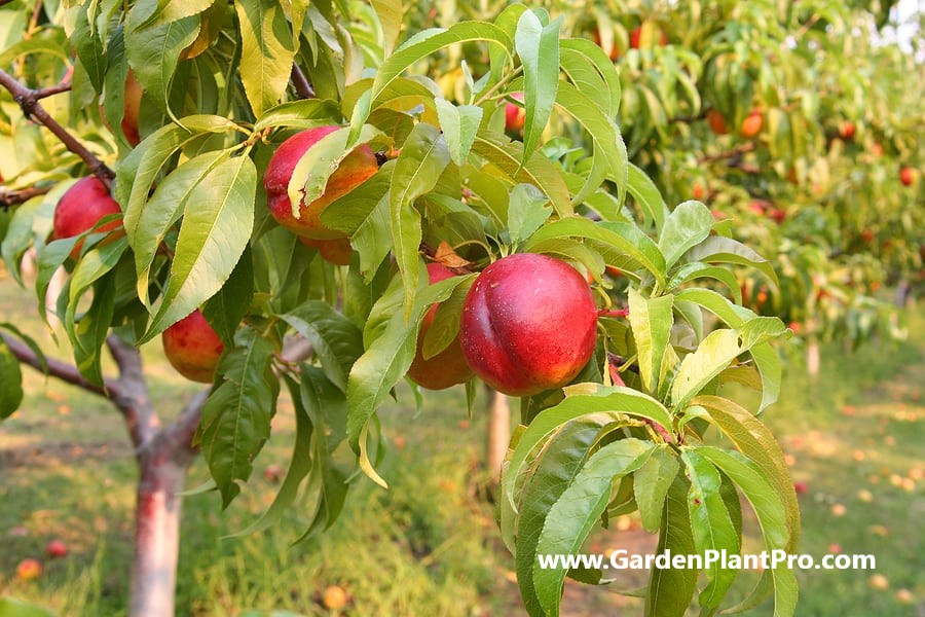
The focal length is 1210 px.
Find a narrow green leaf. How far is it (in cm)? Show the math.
Location: (407, 190)
Edge pixels: (405, 316), (423, 122)
Size in the image = sqrt((423 - 405)^2 + (316 - 122)^2) = 195 px
Physical size: about 10.0 cm
Depth = focal length * physical size / size in the image = 1210 * 10.0 / 195 = 62.1 cm
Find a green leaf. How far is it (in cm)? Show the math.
Location: (386, 357)
Edge pixels: (349, 441), (452, 277)
Size in the image = sqrt((452 - 349)^2 + (441 - 277)^2) = 194 px
Physical size: about 10.3 cm
Depth = focal length * physical size / size in the image = 1210 * 10.3 / 194 = 64.2 cm
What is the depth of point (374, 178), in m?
0.65
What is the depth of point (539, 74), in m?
0.61
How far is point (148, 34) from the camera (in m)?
0.66
